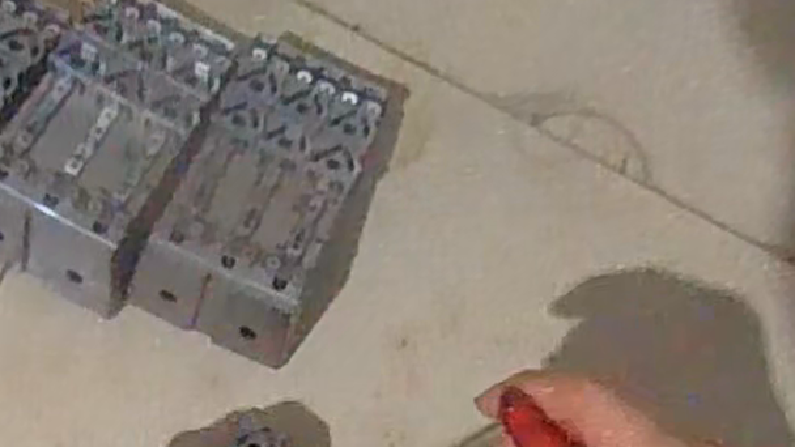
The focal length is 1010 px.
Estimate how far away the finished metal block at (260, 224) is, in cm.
49.6
